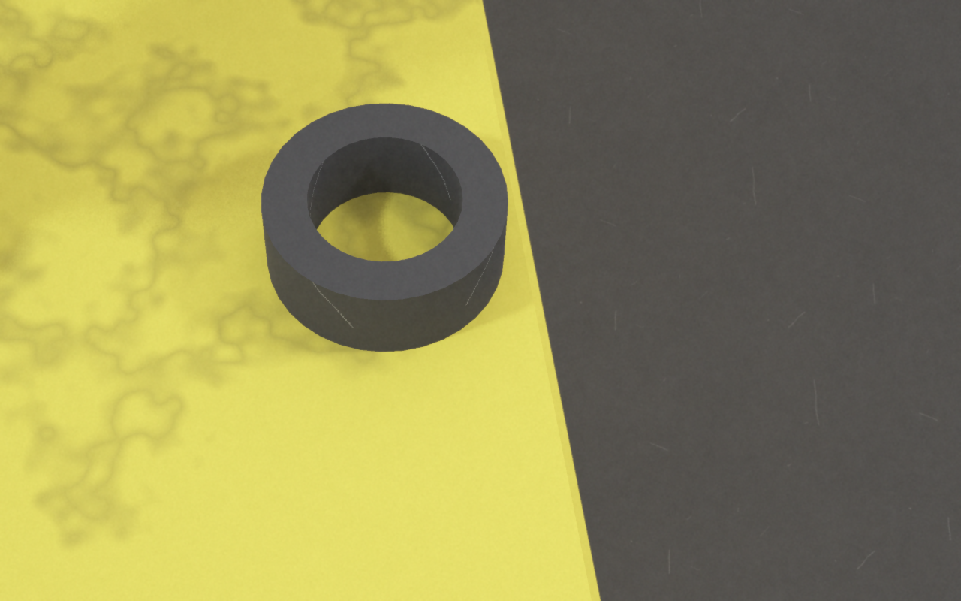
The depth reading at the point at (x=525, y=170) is 121.8 centimetres.
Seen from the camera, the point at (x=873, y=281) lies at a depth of 117.7 centimetres.
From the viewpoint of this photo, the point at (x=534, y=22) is 129.4 centimetres away.
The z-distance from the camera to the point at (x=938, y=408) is 112.4 centimetres.
